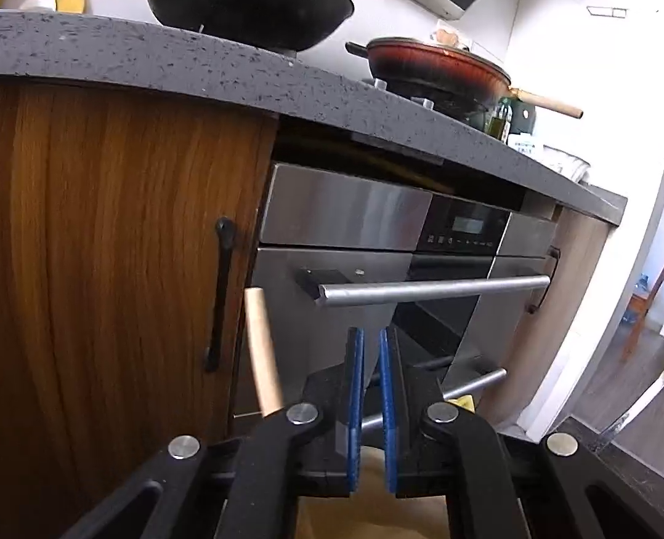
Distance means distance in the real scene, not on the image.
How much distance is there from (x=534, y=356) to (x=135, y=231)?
0.976m

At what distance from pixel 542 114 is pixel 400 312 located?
3.257ft

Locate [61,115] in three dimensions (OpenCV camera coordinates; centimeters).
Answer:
(-19.4, -10.3, 20.1)

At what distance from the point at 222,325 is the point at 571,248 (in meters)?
0.779

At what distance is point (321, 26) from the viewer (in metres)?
0.495

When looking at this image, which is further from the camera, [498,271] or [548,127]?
[548,127]

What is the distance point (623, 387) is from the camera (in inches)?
59.81

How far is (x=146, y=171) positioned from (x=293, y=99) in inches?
4.86

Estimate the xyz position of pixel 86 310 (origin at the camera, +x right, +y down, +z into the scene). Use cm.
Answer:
(-20.8, 3.7, 27.1)

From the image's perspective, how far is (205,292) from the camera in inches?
12.85

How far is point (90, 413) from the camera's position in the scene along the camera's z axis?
1.007 ft

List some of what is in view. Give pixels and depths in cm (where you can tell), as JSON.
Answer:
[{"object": "wooden stick", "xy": [263, 350]}, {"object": "bar handle", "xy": [436, 288], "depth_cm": 43.4}]

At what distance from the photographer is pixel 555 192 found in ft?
1.780

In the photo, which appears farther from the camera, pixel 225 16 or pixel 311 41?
pixel 311 41

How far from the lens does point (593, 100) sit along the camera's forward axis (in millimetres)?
879

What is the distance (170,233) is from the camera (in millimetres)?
287

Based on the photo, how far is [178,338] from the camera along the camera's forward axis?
331 mm

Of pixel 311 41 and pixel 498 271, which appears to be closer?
pixel 311 41
